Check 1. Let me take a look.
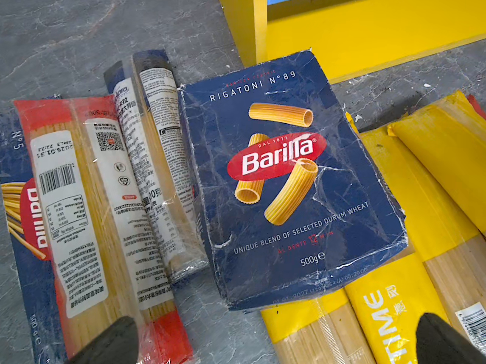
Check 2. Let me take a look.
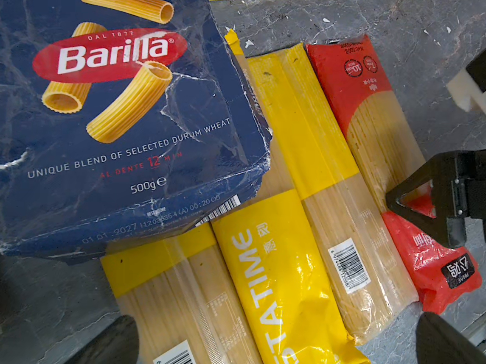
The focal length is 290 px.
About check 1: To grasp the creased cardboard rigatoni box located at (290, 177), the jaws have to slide right.
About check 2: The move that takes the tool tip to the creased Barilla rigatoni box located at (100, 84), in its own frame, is 105 mm left, 54 mm up and 116 mm forward.
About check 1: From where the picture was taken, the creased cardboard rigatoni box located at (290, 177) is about 240 mm away.
